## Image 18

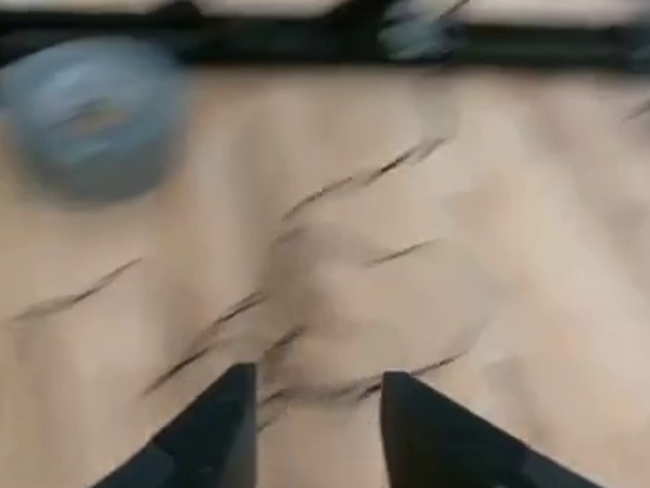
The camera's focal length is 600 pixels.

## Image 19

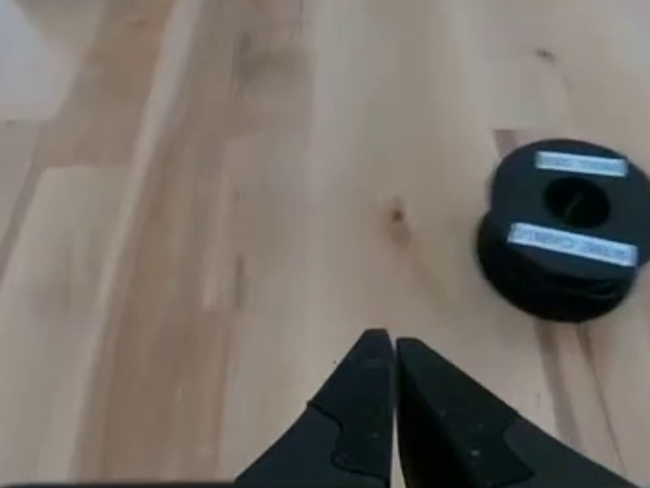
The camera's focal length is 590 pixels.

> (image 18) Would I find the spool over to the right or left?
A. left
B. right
A
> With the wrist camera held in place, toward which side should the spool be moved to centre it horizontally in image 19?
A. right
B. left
B
